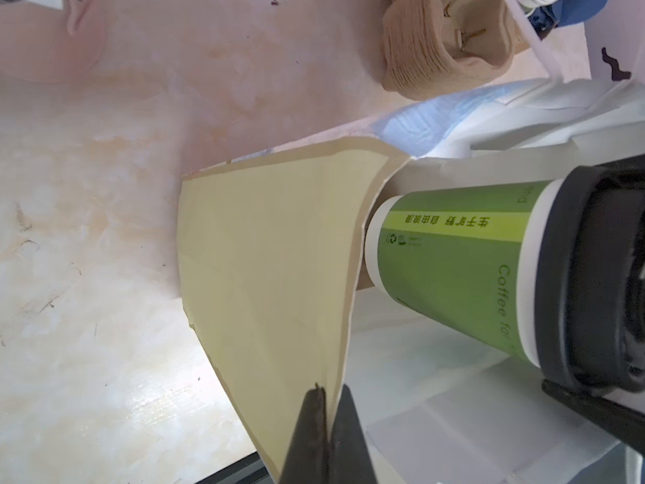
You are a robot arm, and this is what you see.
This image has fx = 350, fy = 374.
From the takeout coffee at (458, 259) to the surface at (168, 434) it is 305 millimetres.
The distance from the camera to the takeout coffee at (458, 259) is 155 millimetres.
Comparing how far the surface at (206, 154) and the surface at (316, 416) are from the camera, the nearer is the surface at (316, 416).
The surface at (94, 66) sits 287 millimetres from the camera.
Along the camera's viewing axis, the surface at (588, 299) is 118 millimetres out.
